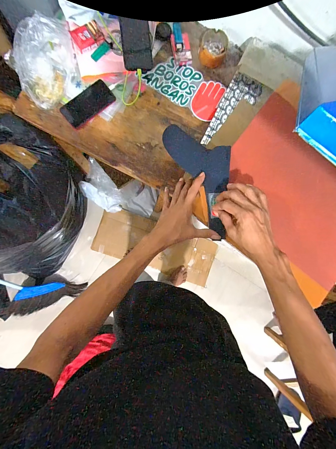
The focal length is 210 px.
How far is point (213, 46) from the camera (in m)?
0.614
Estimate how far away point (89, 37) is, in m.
0.589
